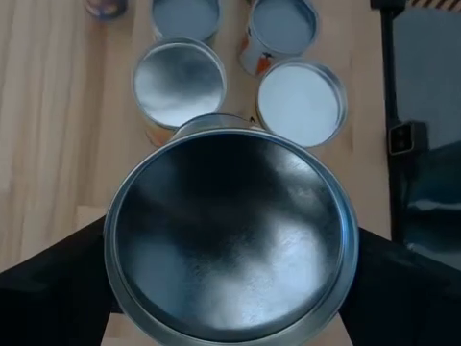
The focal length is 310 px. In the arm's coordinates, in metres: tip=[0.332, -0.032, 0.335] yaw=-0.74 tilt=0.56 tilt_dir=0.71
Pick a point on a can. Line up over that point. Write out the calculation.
Can: at (230, 235)
Spot straight below the gripper: (226, 230)
Error right in the image: about -0.004 m
Error up in the image: about -0.002 m
Image right, in the arm's axes = (cos(yaw), sin(yaw)) = (cos(-0.74), sin(-0.74)) = (0.738, -0.674)
Image up, in the arm's axes = (-sin(yaw), cos(yaw)) = (0.674, 0.738)
Move = error right * image right + error up * image up = -0.004 * (0.738, -0.674) + (-0.002) * (0.674, 0.738) = (-0.004, 0.001) m
Goal = tip + move = (0.332, -0.032) + (-0.004, 0.001) = (0.328, -0.031) m
Length of the move = sqrt((-0.004)^2 + 0.001^2) = 0.004 m
Lined up already (within 0.02 m)? 0.004 < 0.02, so yes
